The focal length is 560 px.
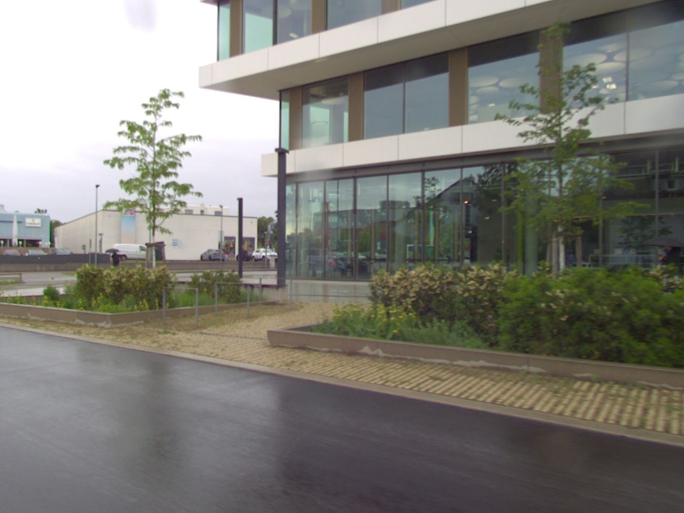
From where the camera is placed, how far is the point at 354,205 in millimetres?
25624

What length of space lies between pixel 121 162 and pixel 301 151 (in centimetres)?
1109

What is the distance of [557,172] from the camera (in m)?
11.3

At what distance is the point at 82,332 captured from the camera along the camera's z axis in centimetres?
1060

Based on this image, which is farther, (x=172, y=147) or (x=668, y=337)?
(x=172, y=147)

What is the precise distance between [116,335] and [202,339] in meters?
1.85

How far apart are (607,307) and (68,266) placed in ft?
175

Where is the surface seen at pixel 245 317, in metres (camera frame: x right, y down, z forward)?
(-2.20, 1.36, 12.52)

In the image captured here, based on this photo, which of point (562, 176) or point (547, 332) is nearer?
point (547, 332)

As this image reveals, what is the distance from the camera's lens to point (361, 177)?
25481mm

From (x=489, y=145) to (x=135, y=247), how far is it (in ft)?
157

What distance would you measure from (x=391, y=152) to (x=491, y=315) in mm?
14601

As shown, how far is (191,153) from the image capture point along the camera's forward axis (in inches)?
624

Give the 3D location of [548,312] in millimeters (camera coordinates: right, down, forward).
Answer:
(2622, 703, 7633)

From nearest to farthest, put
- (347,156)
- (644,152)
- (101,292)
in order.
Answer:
1. (101,292)
2. (644,152)
3. (347,156)

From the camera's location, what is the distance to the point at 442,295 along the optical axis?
10980 millimetres

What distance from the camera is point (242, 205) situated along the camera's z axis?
3164 cm

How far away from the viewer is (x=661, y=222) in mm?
20095

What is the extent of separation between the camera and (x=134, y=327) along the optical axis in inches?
446

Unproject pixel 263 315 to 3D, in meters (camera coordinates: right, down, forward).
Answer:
(-1.86, 1.35, 13.02)

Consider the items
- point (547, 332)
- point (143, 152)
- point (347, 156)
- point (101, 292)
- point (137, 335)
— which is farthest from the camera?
point (347, 156)

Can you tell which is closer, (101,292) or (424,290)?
(424,290)

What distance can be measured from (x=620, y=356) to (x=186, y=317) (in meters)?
9.07
